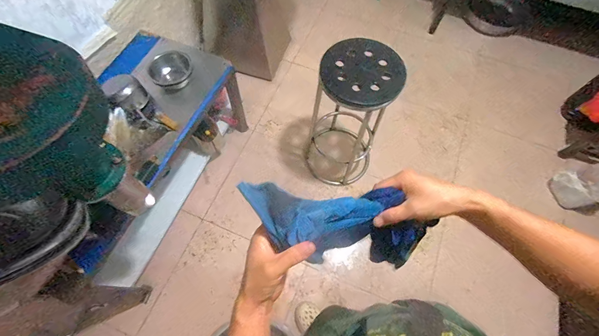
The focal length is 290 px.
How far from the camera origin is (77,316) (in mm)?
1176

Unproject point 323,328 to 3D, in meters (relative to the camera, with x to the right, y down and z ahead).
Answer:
(0.055, 0.365, 0.654)

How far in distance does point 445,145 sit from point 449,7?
105.7 cm

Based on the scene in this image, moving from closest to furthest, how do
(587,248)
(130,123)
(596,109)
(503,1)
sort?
(587,248) → (130,123) → (596,109) → (503,1)

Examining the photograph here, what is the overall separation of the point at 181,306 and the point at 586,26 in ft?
8.68

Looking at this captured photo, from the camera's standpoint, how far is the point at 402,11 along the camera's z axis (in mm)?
2089

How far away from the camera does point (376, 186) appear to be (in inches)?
17.75

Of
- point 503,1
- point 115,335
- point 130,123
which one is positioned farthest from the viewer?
point 503,1

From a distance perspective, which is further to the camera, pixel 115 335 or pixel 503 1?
pixel 503 1

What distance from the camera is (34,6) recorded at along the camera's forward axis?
3.227 ft

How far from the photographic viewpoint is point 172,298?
4.436 feet

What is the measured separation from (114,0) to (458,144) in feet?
6.33

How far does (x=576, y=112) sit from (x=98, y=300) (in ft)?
7.85

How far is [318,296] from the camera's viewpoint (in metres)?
1.37

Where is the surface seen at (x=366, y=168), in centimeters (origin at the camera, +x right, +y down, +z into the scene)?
(37.3, 0.1, 159.7)

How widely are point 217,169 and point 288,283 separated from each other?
0.70m

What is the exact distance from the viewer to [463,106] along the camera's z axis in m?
1.68

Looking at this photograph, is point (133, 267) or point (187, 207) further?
point (187, 207)

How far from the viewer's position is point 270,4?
1762 millimetres

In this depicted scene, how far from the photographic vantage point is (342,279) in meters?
1.41

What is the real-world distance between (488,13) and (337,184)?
1.55 metres

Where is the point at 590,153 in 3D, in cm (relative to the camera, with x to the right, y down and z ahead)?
(147.7, -7.2, 146.6)

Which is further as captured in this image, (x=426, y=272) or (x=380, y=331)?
(x=426, y=272)
